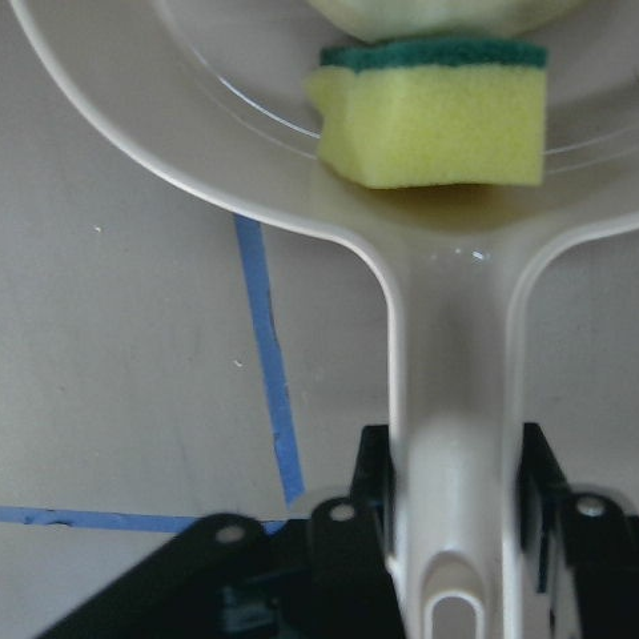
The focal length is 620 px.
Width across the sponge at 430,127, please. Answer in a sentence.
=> Width-wise, the sponge at 430,127 comes in at 3.6 centimeters.
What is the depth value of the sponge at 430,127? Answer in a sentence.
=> The camera's distance to the sponge at 430,127 comes out to 15.4 centimeters.
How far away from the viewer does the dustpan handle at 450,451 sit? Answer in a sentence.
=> The scene depth at the dustpan handle at 450,451 is 15.1 centimeters.
